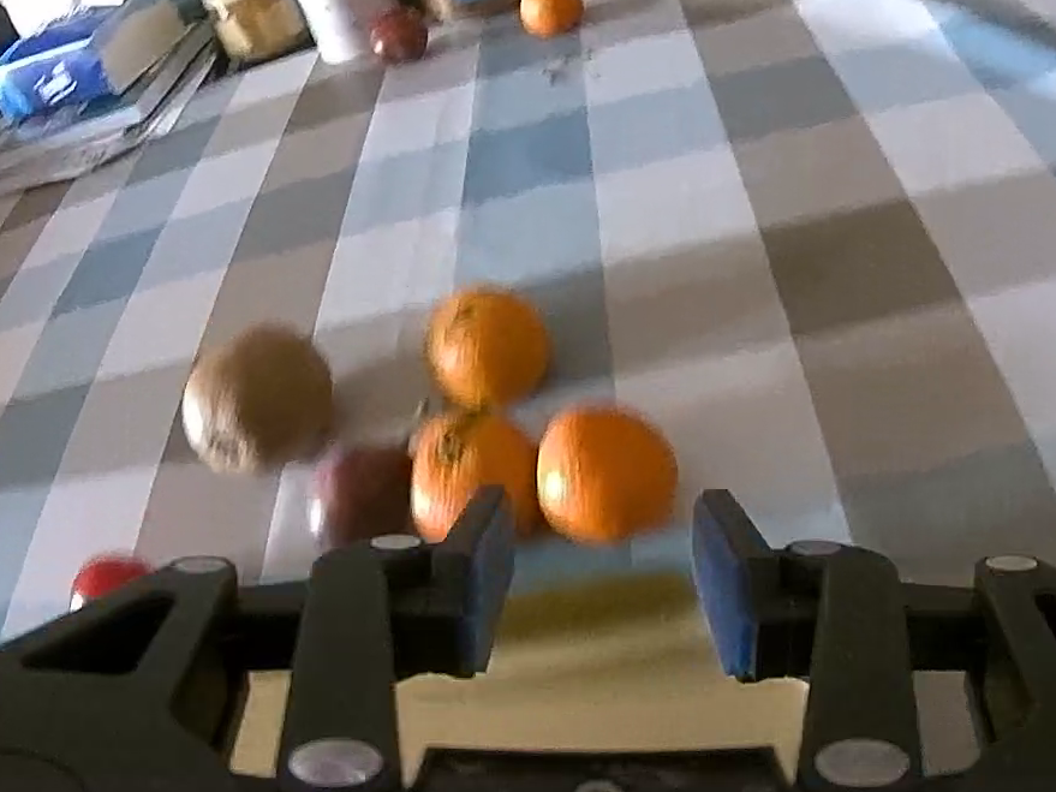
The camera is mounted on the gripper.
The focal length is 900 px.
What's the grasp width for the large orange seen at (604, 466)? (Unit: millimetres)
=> 39 millimetres
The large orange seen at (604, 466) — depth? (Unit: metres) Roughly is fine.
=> 0.24 metres
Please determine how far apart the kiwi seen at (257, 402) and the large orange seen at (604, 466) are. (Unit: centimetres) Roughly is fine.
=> 13 centimetres
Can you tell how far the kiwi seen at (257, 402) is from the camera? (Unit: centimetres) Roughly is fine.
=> 29 centimetres
